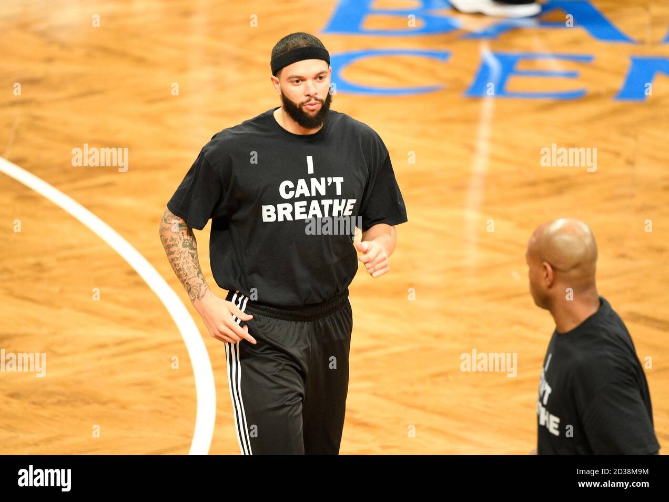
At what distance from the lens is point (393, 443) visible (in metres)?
9.88

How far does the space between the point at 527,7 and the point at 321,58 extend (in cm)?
1251

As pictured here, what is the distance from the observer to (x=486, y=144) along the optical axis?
591 inches

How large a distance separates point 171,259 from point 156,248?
5647 mm

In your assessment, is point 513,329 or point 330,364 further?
point 513,329

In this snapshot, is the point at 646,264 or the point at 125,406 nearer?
the point at 125,406

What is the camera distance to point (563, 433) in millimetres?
5481

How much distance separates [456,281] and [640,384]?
23.6ft

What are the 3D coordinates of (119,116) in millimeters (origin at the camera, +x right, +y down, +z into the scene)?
(-1897, -1186, 15827)

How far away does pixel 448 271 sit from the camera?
12.6 meters

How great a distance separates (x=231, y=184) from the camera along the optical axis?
716cm

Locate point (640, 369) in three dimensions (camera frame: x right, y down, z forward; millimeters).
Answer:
(899, 349, 5270)

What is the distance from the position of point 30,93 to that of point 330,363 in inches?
378

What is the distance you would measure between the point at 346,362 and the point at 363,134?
980 millimetres

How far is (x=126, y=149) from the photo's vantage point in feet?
49.3

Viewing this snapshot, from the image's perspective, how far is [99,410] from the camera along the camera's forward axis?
10.4 m

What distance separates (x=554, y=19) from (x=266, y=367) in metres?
12.4

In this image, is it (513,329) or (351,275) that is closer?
(351,275)

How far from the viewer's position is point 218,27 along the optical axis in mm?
18827

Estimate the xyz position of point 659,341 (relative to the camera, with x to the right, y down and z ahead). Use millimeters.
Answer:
(2049, 573, 11314)

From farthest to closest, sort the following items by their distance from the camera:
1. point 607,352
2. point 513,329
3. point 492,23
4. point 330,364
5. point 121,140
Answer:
point 492,23 > point 121,140 > point 513,329 > point 330,364 > point 607,352

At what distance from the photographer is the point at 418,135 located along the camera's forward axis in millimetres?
15282

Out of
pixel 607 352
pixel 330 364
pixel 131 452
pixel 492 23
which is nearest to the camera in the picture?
pixel 607 352
